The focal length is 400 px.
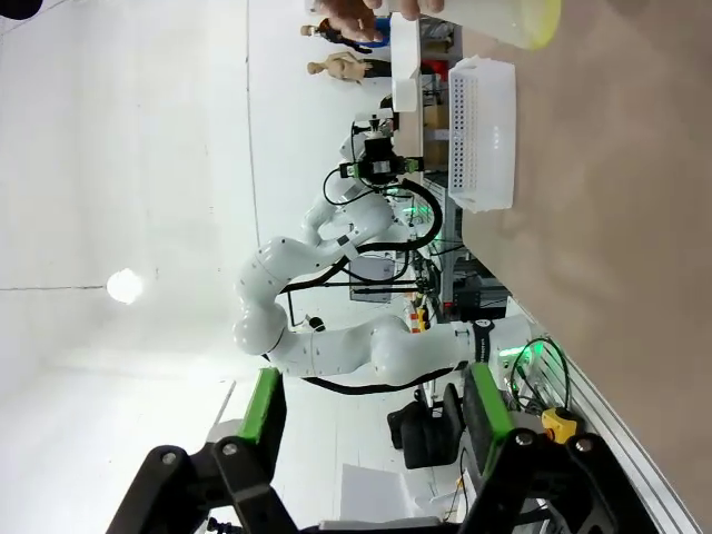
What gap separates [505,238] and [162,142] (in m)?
4.623

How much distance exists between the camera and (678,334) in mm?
285

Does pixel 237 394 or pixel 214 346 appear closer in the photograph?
pixel 237 394

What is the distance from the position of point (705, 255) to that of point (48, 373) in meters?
4.903

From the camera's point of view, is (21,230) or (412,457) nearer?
(412,457)

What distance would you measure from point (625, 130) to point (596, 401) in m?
0.495

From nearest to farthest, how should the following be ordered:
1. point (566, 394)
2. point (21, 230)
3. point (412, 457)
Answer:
point (566, 394) → point (412, 457) → point (21, 230)

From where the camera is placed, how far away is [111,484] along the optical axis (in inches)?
89.58

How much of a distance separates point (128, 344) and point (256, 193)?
237.5cm

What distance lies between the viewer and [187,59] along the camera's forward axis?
398.2 centimetres

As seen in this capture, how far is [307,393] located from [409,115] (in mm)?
2706

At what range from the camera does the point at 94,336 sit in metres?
4.131

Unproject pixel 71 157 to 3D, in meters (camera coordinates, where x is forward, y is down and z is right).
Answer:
(3.924, -1.410, -3.565)

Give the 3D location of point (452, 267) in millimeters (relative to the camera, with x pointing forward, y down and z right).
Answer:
(2019, -20, 473)

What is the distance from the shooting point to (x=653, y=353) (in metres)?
0.321

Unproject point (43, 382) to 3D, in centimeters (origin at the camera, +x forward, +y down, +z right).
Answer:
(316.5, 116.3, -331.6)

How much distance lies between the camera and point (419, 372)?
88.1 cm

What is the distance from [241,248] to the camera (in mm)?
4792

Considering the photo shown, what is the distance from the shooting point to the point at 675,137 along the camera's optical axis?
27.3 centimetres

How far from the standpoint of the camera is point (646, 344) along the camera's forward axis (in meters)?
0.333

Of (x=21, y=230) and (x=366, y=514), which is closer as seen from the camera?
(x=366, y=514)

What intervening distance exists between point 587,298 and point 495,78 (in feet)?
1.343

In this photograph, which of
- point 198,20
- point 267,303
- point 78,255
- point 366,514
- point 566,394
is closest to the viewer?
point 566,394
